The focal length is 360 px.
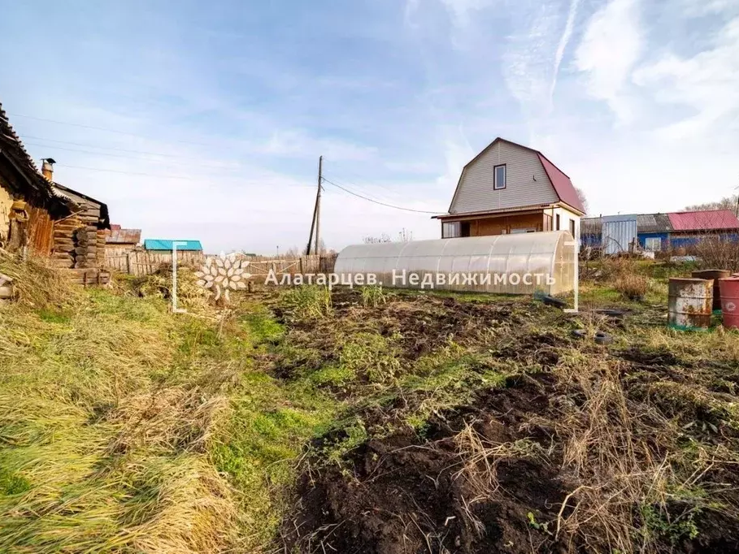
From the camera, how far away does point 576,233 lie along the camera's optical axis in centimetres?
2118

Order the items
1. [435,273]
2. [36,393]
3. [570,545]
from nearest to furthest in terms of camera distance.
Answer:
[570,545] < [36,393] < [435,273]

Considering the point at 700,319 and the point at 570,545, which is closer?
the point at 570,545

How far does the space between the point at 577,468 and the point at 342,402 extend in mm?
2454

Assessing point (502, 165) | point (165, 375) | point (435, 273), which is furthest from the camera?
point (502, 165)

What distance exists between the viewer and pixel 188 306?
883 centimetres

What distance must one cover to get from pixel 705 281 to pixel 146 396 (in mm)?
8598

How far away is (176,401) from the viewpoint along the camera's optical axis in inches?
140

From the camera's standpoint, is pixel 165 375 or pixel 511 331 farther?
pixel 511 331

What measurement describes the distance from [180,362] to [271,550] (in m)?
3.92

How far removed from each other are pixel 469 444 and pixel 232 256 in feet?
49.6

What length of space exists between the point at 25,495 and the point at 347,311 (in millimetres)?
7347

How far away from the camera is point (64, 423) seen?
2.85m

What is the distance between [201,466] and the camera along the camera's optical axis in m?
2.54

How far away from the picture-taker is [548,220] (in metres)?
17.7

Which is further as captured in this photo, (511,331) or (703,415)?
(511,331)

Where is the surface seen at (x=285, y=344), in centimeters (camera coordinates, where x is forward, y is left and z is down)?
(671, 154, 126)

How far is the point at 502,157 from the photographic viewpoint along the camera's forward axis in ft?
65.5

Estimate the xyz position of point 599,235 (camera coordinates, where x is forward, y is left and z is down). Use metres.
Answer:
(25.88, -16.69, -3.02)

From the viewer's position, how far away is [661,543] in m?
1.90

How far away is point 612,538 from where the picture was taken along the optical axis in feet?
6.33

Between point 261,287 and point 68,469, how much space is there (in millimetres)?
14218

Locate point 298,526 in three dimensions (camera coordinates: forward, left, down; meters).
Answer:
(2.28, 0.44, 1.57)
